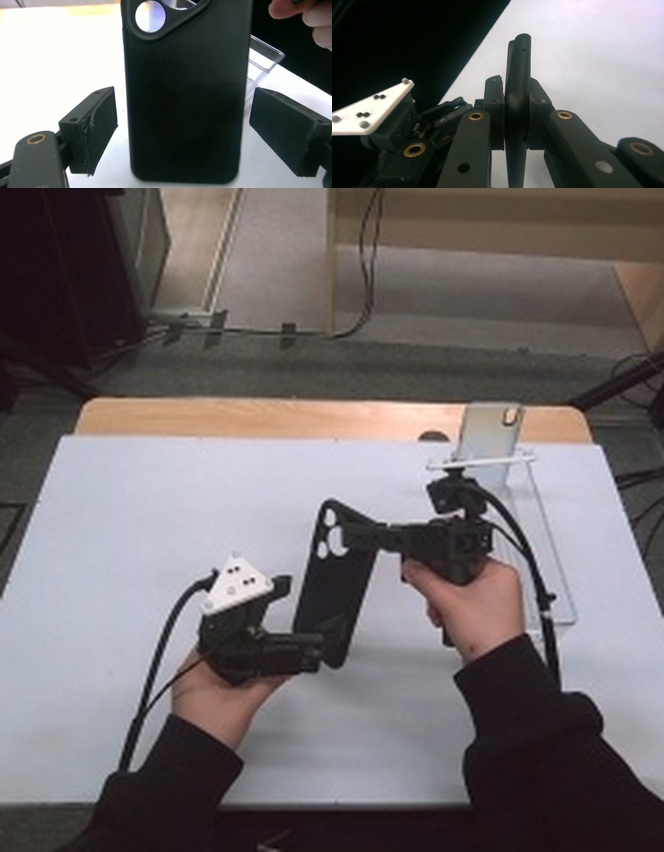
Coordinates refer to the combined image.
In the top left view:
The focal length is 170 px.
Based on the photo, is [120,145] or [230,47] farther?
[120,145]

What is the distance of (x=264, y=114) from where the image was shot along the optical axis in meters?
0.08

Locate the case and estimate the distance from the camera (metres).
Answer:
(188, 97), 0.105 metres

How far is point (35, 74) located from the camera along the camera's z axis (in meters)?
0.22

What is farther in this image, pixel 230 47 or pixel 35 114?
pixel 35 114

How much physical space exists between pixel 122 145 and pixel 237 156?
0.12m

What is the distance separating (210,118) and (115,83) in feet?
0.58

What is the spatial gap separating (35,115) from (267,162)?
28.3cm

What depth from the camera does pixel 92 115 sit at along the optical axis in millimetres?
71

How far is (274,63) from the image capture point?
0.28m

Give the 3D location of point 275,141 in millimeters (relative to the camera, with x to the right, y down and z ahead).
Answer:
(52, 22, 79)

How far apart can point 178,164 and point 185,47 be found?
0.07m

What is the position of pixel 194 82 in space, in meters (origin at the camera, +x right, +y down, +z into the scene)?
(0.017, -0.007, 0.104)

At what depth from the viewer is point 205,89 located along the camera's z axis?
0.10 m

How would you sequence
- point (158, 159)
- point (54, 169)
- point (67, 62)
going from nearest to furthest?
point (54, 169), point (158, 159), point (67, 62)

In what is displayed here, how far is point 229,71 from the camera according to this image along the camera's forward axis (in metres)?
0.09

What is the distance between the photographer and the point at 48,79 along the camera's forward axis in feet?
0.73

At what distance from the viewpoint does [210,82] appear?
9.4cm
